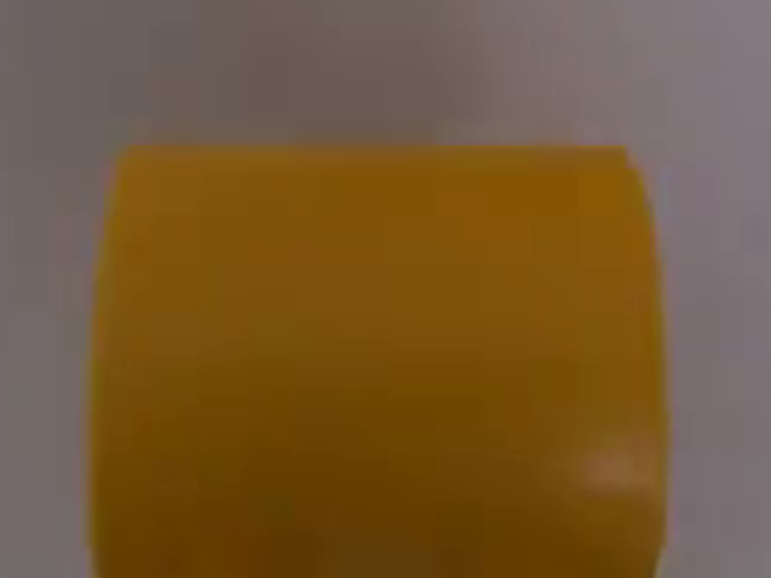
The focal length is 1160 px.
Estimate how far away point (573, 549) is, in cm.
6.4
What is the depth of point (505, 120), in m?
0.10
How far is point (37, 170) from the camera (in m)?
0.10
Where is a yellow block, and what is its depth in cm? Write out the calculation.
Pixel: (378, 366)
Opposite edges: (93, 536), (659, 536)
Span in the image = 659 - 93 = 566 px
Actual span ≈ 3.1 cm
Depth = focal length * actual span / span in the image = 1160 * 3.1 / 566 = 6.4 cm
